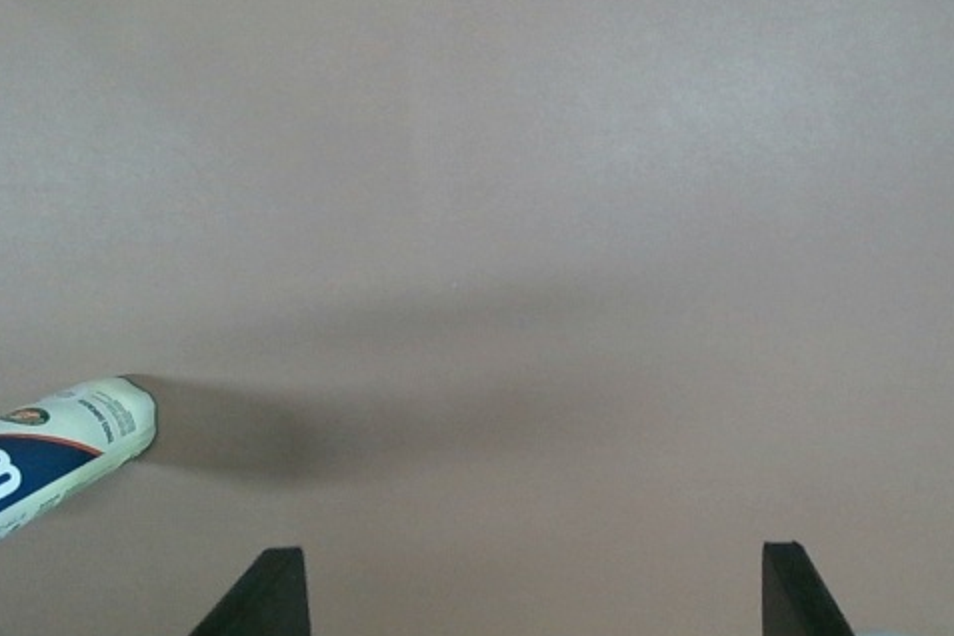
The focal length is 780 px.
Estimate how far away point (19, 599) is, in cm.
66.8
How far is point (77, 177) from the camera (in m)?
0.619
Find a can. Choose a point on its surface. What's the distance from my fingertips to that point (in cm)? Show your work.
Where the fingertips would meet: at (535, 559), depth ≈ 16.4 cm
Can: at (19, 463), depth ≈ 48.7 cm
Forward = object depth - fingertip depth = 48.7 - 16.4 = 32.3 cm
Right of the fingertips ≈ -35.0 cm
Down from the fingertips ≈ 5.8 cm
Straight-line distance = sqrt(forward^2 + right^2 + down^2) = sqrt(32.3^2 + (-35.0)^2 + 5.8^2) = 48.0 cm
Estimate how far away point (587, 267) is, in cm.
62.2
